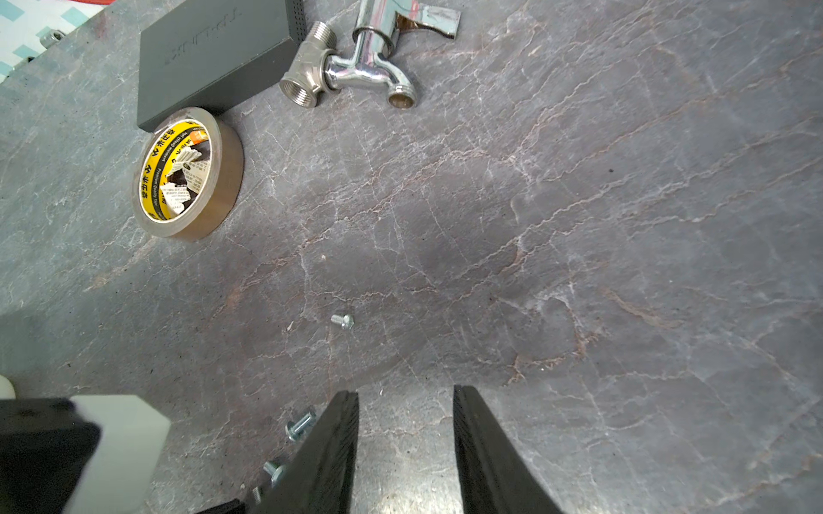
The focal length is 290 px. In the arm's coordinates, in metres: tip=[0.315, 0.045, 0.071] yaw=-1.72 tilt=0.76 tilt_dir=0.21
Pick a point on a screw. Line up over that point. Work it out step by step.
Screw: at (295, 429)
Where the gripper would land: (445, 378)
Offset right in the image ~ -0.090 m
Offset up in the image ~ -0.030 m
Image right, in the arm's axes = (cos(yaw), sin(yaw)) = (cos(-1.72), sin(-1.72)) = (-0.149, -0.989)
Image up, in the arm's axes = (-sin(yaw), cos(yaw)) = (0.989, -0.149)
Move = offset right * image right + offset up * image up = -0.090 * (-0.149, -0.989) + (-0.030) * (0.989, -0.149) = (-0.016, 0.093) m
New position = tip + move = (0.315, 0.045) + (-0.016, 0.093) = (0.299, 0.138) m
Length of the move = sqrt((-0.016)**2 + 0.093**2) = 0.094 m
Lined up to begin with (within 0.02 m)? 0.094 >= 0.02, so no
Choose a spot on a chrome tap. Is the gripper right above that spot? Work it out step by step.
Chrome tap: at (321, 72)
Where the gripper would land: (445, 378)
Offset right in the image ~ -0.075 m
Offset up in the image ~ 0.182 m
Image right, in the arm's axes = (cos(yaw), sin(yaw)) = (cos(-1.72), sin(-1.72)) = (-0.149, -0.989)
Image up, in the arm's axes = (-sin(yaw), cos(yaw)) = (0.989, -0.149)
Move = offset right * image right + offset up * image up = -0.075 * (-0.149, -0.989) + 0.182 * (0.989, -0.149) = (0.191, 0.047) m
New position = tip + move = (0.315, 0.045) + (0.191, 0.047) = (0.506, 0.092) m
Length of the move = sqrt(0.191**2 + 0.047**2) = 0.197 m
Lined up (within 0.02 m)? 0.197 >= 0.02, so no
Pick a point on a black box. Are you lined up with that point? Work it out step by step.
Black box: at (218, 50)
Where the gripper would land: (445, 378)
Offset right in the image ~ -0.173 m
Offset up in the image ~ 0.227 m
Image right, in the arm's axes = (cos(yaw), sin(yaw)) = (cos(-1.72), sin(-1.72)) = (-0.149, -0.989)
Image up, in the arm's axes = (-sin(yaw), cos(yaw)) = (0.989, -0.149)
Move = offset right * image right + offset up * image up = -0.173 * (-0.149, -0.989) + 0.227 * (0.989, -0.149) = (0.250, 0.137) m
New position = tip + move = (0.315, 0.045) + (0.250, 0.137) = (0.565, 0.182) m
Length of the move = sqrt(0.250**2 + 0.137**2) = 0.285 m
Lined up (within 0.02 m)? 0.285 >= 0.02, so no
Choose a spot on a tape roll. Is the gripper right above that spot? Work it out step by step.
Tape roll: at (193, 134)
Where the gripper would land: (445, 378)
Offset right in the image ~ -0.206 m
Offset up in the image ~ 0.170 m
Image right, in the arm's axes = (cos(yaw), sin(yaw)) = (cos(-1.72), sin(-1.72)) = (-0.149, -0.989)
Image up, in the arm's axes = (-sin(yaw), cos(yaw)) = (0.989, -0.149)
Move = offset right * image right + offset up * image up = -0.206 * (-0.149, -0.989) + 0.170 * (0.989, -0.149) = (0.199, 0.178) m
New position = tip + move = (0.315, 0.045) + (0.199, 0.178) = (0.514, 0.223) m
Length of the move = sqrt(0.199**2 + 0.178**2) = 0.267 m
Lined up (within 0.02 m)? 0.267 >= 0.02, so no
